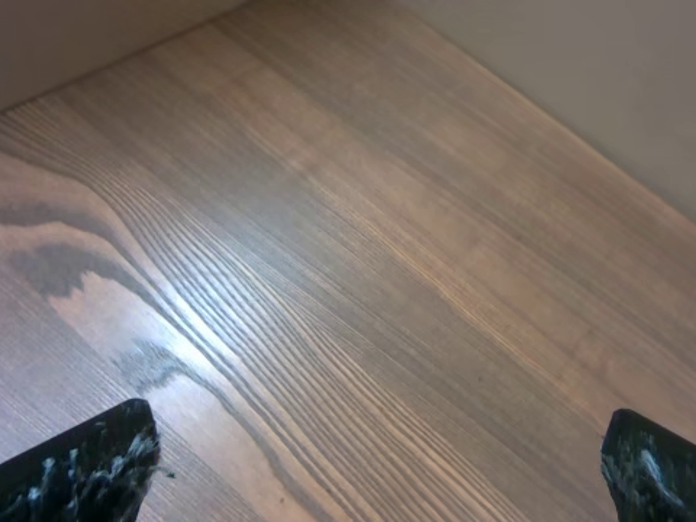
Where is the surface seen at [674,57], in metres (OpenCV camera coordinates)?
(0.408, -0.255, 0.551)

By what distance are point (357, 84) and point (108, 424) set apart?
63.0cm

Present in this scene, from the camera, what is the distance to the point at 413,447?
431mm

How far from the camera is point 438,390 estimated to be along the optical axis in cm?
46.1

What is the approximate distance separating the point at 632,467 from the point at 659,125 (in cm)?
68.9

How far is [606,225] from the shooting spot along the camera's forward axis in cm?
61.1

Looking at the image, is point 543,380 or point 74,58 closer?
point 543,380

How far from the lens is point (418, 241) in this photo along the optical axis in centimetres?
54.3

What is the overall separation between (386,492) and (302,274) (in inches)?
8.77

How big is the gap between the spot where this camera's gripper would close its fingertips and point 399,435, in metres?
0.36

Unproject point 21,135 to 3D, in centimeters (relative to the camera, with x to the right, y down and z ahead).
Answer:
(-34.0, -13.1, 51.7)

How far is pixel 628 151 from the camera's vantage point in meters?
0.66

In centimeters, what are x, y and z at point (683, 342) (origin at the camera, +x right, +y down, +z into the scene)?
(41.3, 10.1, 54.2)

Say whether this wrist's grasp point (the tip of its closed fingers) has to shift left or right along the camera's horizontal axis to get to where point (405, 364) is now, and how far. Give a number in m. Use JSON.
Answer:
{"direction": "right", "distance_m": 0.051}

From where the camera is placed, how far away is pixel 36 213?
1.571 feet

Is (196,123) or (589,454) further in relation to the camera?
(196,123)

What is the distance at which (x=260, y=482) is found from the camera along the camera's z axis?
1.307 ft

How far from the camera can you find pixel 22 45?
499 millimetres

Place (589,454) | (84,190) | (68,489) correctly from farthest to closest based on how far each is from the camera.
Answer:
(84,190) → (589,454) → (68,489)

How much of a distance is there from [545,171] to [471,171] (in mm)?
116

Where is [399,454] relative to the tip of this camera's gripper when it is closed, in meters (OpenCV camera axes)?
(0.040, 0.143, 0.331)

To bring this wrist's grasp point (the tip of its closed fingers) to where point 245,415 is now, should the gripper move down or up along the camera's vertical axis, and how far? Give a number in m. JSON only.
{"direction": "down", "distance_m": 0.102}

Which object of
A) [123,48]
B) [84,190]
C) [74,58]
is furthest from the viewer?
[123,48]

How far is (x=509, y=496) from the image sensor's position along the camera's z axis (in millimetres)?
424

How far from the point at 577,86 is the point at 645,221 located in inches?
8.58

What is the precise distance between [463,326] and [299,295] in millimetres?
178

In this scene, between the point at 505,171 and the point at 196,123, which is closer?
the point at 196,123
